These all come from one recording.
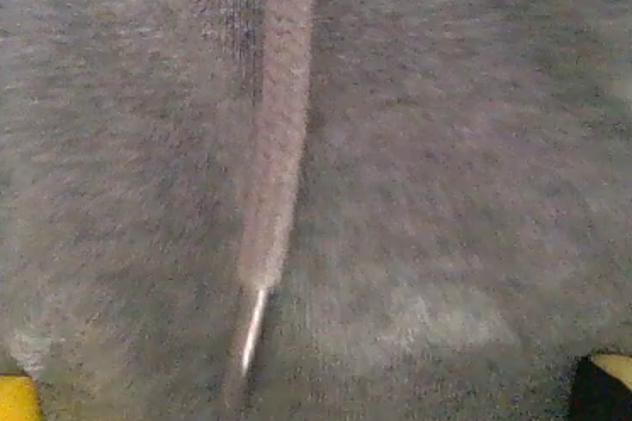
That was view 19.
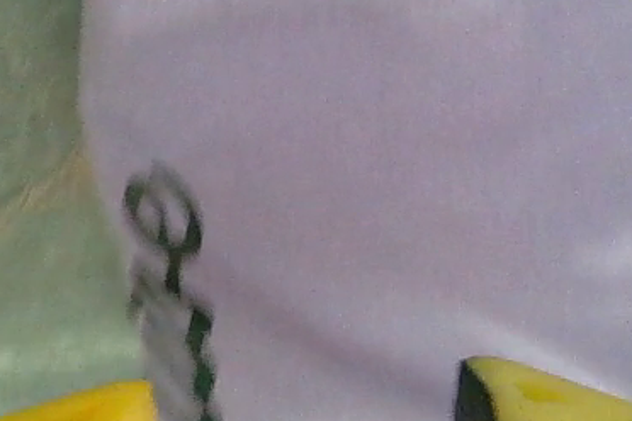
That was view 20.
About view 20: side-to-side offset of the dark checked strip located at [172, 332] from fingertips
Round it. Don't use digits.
left: three centimetres

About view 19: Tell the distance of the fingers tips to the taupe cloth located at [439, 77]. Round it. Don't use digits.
five centimetres

